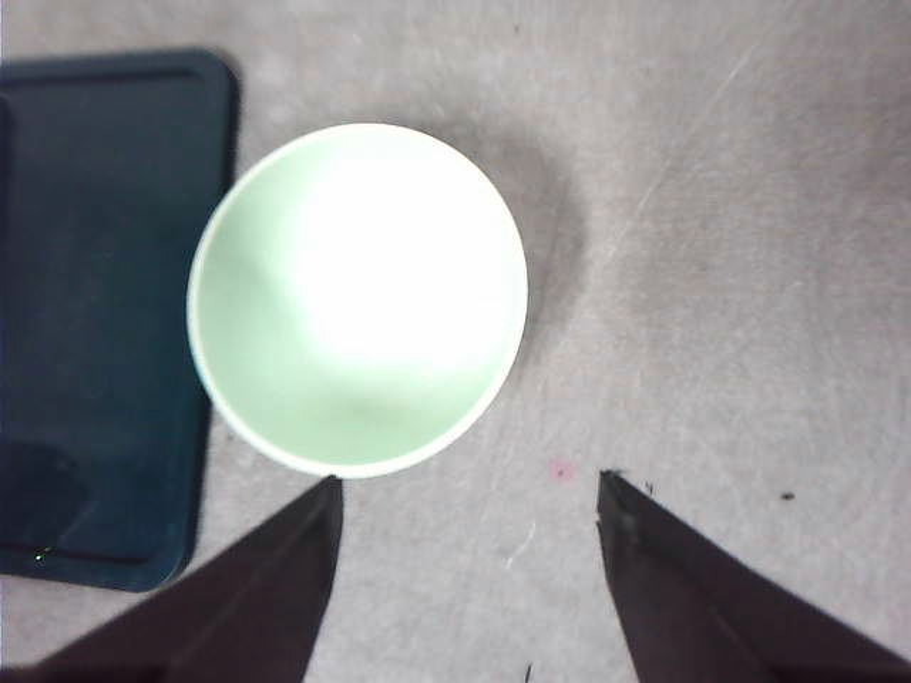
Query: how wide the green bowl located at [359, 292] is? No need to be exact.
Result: 14 cm
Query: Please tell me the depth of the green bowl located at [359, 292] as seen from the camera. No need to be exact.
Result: 31 cm
